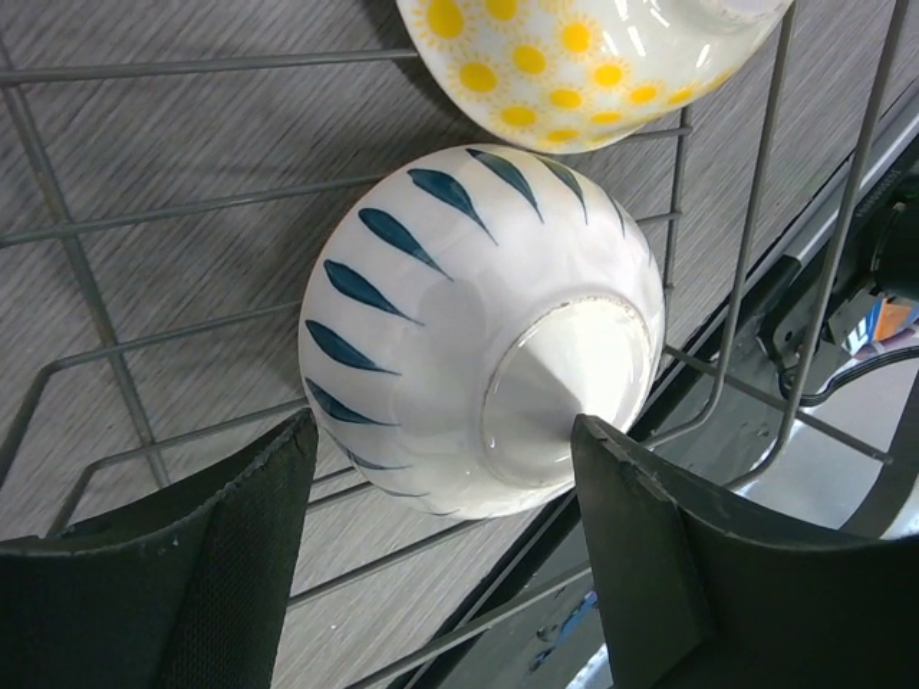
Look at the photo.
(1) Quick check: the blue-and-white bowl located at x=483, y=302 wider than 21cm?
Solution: No
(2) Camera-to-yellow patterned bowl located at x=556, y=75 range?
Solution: ~12.9cm
